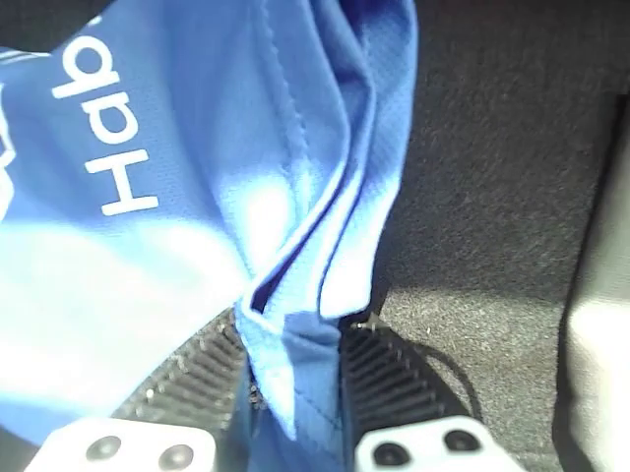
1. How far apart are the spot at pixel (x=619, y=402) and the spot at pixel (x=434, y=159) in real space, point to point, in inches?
4.6 inches
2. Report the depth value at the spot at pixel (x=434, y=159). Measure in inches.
7.2 inches
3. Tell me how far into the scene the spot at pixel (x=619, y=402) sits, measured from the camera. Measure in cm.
16.8 centimeters
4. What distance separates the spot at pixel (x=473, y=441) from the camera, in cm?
7.7 centimeters
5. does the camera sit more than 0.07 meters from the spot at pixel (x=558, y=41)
yes
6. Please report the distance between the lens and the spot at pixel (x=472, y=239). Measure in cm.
18.5 centimeters
